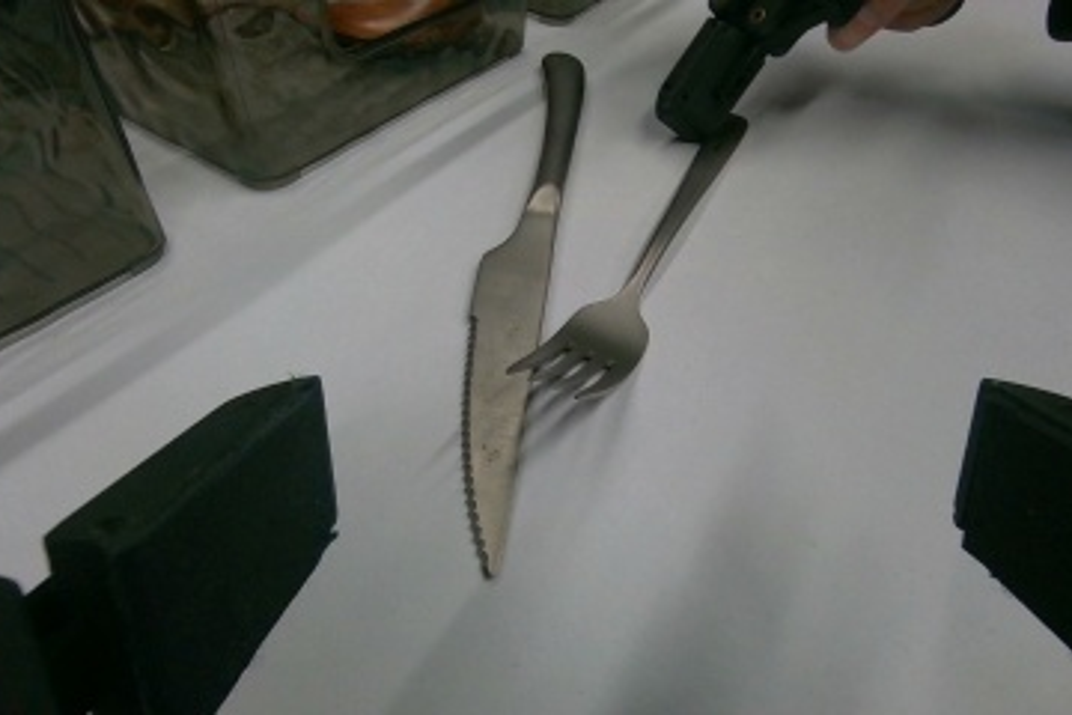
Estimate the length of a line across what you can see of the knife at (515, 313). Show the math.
Physical size ≈ 2.0 cm
Opposite edges: (470, 306), (541, 318)
Size in the image = √((541 − 470)² + (318 − 306)²) = 72 px
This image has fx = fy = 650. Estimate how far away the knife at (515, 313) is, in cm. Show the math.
Depth = focal length × physical size / size in the image = 650 × 2.0 / 72 = 18.1 cm
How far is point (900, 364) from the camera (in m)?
0.192
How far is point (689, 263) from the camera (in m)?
0.209
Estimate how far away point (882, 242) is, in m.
0.231
